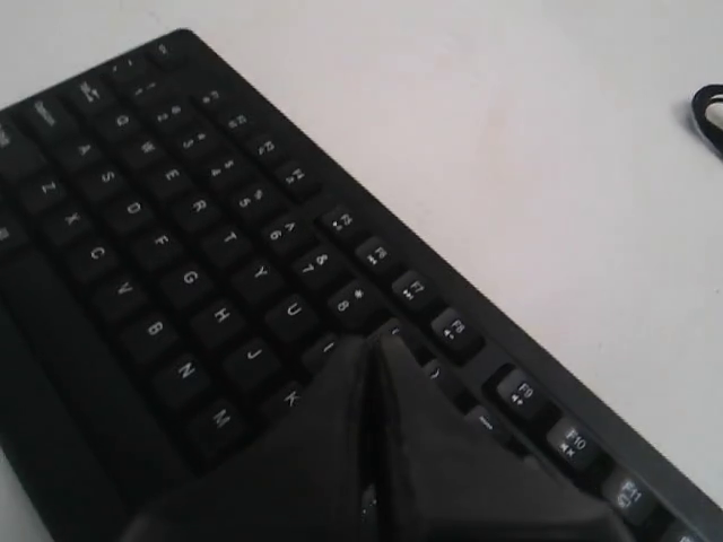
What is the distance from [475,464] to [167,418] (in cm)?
12.5

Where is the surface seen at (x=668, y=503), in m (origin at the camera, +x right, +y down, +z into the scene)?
(0.087, 0.072, 0.158)

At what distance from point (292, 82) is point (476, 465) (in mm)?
245

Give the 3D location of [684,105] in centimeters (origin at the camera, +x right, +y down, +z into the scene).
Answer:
(16.3, -7.2, 28.4)

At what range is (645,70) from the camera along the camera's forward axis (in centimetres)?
29.8

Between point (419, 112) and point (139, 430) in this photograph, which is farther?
point (419, 112)

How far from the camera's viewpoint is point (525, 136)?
0.272 metres

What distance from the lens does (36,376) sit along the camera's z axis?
0.174 m

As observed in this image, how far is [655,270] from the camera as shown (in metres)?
0.230

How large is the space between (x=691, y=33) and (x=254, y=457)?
0.351 metres

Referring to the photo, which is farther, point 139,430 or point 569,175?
point 569,175

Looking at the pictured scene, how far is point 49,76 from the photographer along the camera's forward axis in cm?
26.7

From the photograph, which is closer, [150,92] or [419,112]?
[150,92]

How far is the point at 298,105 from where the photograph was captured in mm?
273

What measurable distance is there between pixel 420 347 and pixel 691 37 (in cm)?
26.1

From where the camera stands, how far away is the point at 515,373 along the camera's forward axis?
17.7 centimetres

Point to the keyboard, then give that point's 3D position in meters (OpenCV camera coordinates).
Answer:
(171, 260), at (-0.066, 0.005, 0.194)

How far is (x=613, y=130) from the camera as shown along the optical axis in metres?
0.275
